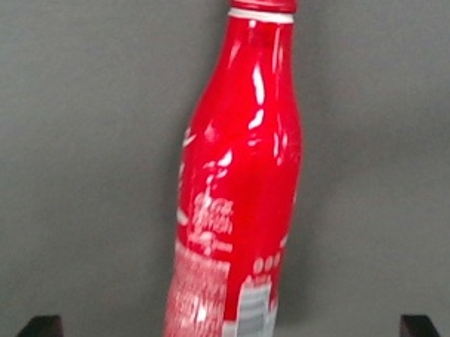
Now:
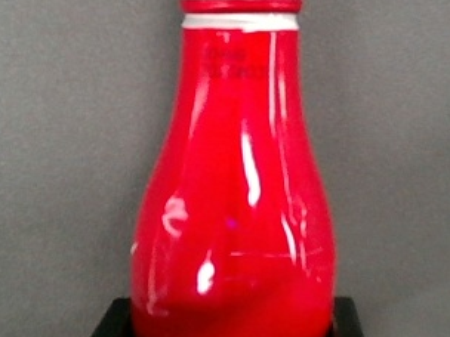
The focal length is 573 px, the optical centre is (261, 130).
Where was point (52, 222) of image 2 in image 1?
[134, 123]
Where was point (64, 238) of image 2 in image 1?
[140, 133]
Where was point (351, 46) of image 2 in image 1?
[321, 32]
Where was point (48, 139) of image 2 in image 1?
[136, 73]
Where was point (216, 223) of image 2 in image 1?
[231, 119]
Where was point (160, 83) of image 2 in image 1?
[205, 45]
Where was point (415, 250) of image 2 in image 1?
[352, 163]
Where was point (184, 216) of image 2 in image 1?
[215, 114]
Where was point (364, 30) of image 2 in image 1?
[330, 23]
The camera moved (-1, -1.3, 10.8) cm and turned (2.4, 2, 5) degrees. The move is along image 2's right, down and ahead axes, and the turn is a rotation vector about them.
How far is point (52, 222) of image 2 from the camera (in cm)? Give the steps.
Same point in image 1: (134, 123)
Lens distortion: small
With the camera's turn undone = (134, 123) rotated by (-2.4, -2, -5) degrees = (114, 159)
Shift in y = 159 - 222 = -63 px
Pixels from centre = 159 - 130 = 29 px
Depth = (focal length * move down - pixels from centre * move ahead) / shift = (573 * (-1.3) - 29 * 10.8) / (-63) = (-744.9 - 313.2) / (-63) = -1058.1 / (-63) = 16.8 cm
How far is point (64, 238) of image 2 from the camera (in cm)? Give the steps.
Same point in image 1: (140, 133)
Lens distortion: small
With the camera's turn undone = (140, 133) rotated by (-2.4, -2, -5) degrees = (121, 169)
Shift in y = 169 - 238 = -69 px
Pixels from centre = 169 - 130 = 39 px
Depth = (focal length * move down - pixels from centre * move ahead) / shift = (573 * (-1.3) - 39 * 10.8) / (-69) = (-744.9 - 421.2) / (-69) = -1166.1 / (-69) = 16.9 cm
